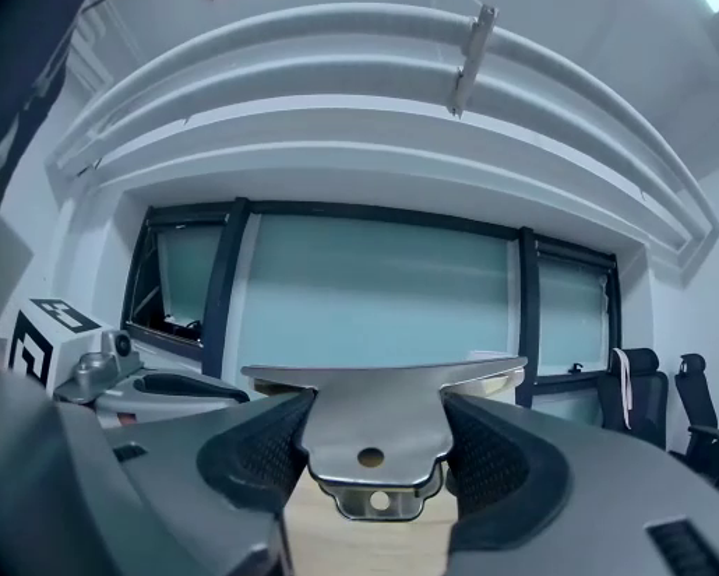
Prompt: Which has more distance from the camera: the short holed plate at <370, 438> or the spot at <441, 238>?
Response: The spot at <441, 238>.

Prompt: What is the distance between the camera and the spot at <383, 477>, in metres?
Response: 0.059 metres.

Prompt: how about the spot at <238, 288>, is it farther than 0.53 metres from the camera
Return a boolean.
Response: True

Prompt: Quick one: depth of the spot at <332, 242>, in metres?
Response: 1.146 metres.

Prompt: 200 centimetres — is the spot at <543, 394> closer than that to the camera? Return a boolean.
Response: True

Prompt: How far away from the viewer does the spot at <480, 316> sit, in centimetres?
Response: 103.3 centimetres.

